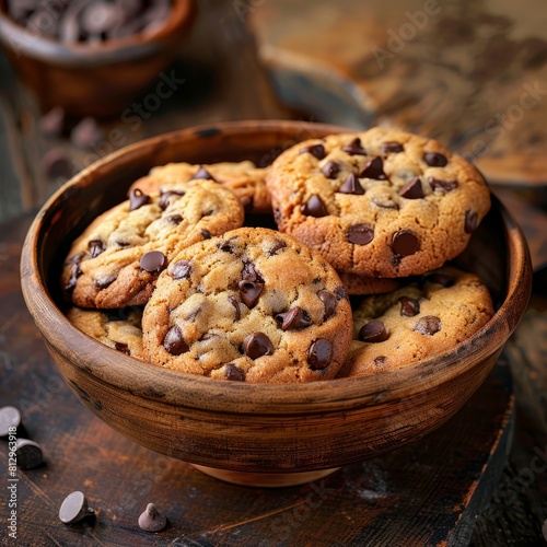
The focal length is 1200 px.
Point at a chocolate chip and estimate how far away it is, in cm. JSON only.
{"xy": [293, 318], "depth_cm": 42.1}
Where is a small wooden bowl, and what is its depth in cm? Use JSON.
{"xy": [258, 409], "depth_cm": 39.6}
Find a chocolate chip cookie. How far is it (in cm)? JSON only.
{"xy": [379, 200], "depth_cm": 46.4}
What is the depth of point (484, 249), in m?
0.502
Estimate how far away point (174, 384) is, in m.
0.399
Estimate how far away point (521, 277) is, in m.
0.448
